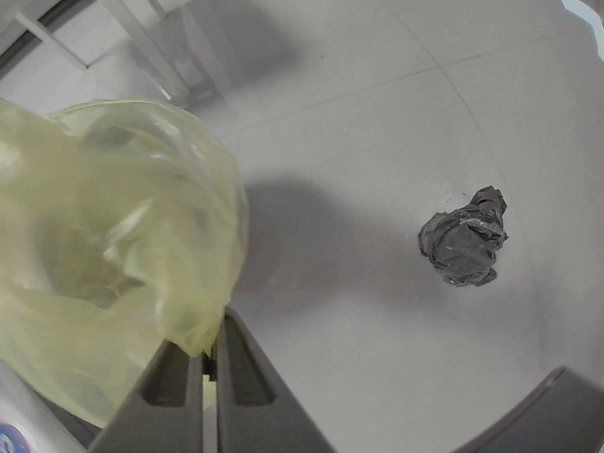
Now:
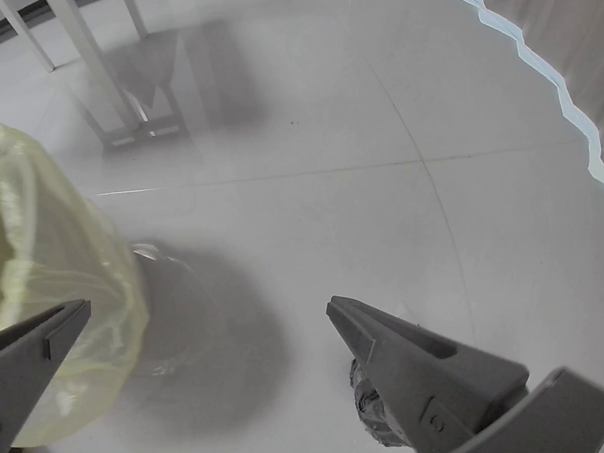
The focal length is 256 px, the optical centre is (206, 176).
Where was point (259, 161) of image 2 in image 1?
[302, 94]
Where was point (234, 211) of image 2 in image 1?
[293, 138]
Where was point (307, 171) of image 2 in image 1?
[344, 93]
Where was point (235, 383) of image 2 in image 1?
[329, 273]
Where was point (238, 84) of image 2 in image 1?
[265, 36]
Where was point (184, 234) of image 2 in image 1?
[257, 166]
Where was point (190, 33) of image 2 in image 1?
[205, 2]
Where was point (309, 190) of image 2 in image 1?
[350, 108]
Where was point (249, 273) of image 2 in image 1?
[319, 183]
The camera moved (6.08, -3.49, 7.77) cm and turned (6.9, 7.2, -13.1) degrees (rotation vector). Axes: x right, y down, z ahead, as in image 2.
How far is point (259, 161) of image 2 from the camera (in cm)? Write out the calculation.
Same point in image 1: (302, 94)
Lens distortion: too large to triangulate
Depth by eye ≈ 40.3 cm
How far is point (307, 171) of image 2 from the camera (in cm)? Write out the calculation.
Same point in image 1: (344, 93)
Lens distortion: too large to triangulate
Depth by eye ≈ 37.7 cm
